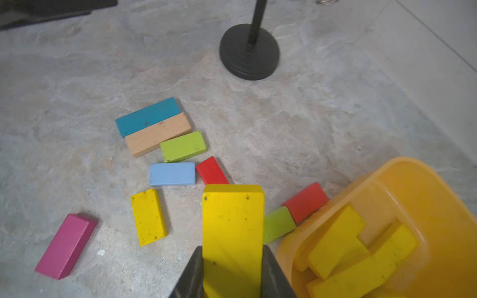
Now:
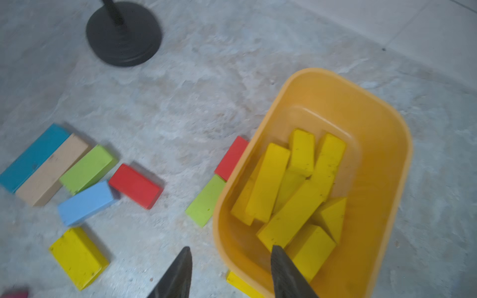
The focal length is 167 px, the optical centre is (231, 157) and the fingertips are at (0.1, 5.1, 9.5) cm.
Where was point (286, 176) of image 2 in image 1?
[354, 243]
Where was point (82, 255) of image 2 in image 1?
[153, 216]
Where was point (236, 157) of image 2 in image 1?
[308, 200]
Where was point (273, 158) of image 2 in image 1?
[347, 221]
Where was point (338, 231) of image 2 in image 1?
out of view
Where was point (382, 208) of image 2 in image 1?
out of view
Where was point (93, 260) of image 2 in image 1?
[160, 226]
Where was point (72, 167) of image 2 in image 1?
[173, 138]
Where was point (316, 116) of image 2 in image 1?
[394, 201]
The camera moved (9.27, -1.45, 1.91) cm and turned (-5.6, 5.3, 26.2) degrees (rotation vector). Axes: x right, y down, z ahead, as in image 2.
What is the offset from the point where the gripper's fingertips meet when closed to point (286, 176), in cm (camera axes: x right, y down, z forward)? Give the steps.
Match in image 1: (354, 243)
Lens distortion: small
Corrected for the turn = (354, 243) rotated by (5.6, -5.3, -26.2) degrees = (348, 166)
Shift in x = 348 - 286 = 62 px
Pixels from centre = 348 - 231 = 117 px
Depth = (focal length · move right - pixels from centre · move ahead) / shift = (167 · 9.27 - 117 · 1.91) / 62 = (1548.09 - 223.47) / 62 = 1324.62 / 62 = 21.4 cm
Right of the camera ≈ 7.0 cm
Down from the camera ≈ 2.3 cm
From the fingertips = (right, down, depth) - fingertips = (7.0, 2.3, 21.4) - (0.1, 5.1, 9.5) = (6.9, -2.8, 11.9) cm
Would the fingertips close on that exact spot? no
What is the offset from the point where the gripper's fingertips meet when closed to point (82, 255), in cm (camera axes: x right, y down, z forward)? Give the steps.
Match in image 1: (153, 216)
Lens distortion: small
Corrected for the turn = (153, 216) rotated by (5.6, -5.3, -26.2) degrees = (169, 232)
Shift in x = 169 - 82 = 87 px
Pixels from centre = 169 - 231 = -62 px
Depth = (focal length · move right - pixels from centre · move ahead) / shift = (167 · 9.27 - (-62) · 1.91) / 87 = (1548.09 - (-118.42)) / 87 = 1666.51 / 87 = 19.2 cm
Right of the camera ≈ -17.2 cm
Down from the camera ≈ 10.5 cm
From the fingertips = (right, down, depth) - fingertips = (-17.2, 10.5, 19.2) - (0.1, 5.1, 9.5) = (-17.3, 5.4, 9.7) cm
Would the fingertips close on that exact spot? no
